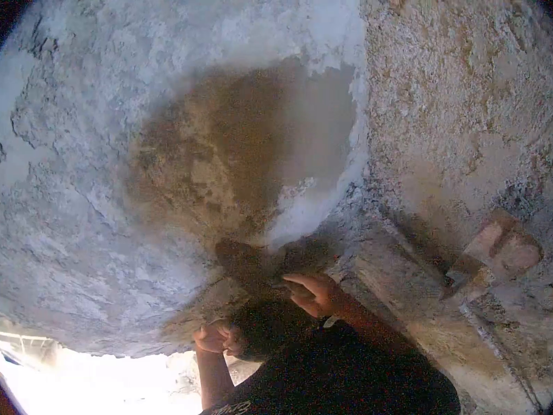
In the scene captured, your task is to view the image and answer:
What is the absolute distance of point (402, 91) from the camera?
256mm

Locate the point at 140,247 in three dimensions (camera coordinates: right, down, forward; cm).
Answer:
(-18.0, 5.2, 23.7)

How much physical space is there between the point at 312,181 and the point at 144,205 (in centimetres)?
29.3

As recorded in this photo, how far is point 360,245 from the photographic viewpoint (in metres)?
0.922

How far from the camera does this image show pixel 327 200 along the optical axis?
51.9 centimetres

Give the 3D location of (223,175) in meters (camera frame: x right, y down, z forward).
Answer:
(-0.068, -0.041, 0.265)

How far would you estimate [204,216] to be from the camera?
28.7 cm

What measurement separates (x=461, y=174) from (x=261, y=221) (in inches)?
14.43

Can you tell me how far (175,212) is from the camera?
0.812ft

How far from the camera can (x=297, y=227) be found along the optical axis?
503 millimetres

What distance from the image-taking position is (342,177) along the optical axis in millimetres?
472

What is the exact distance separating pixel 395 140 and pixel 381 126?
0.037 metres

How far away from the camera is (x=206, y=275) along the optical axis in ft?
1.225

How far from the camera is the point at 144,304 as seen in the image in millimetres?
295

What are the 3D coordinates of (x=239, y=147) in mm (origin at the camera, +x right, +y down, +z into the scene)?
(-46, -74, 253)

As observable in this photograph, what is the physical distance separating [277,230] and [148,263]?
0.270m
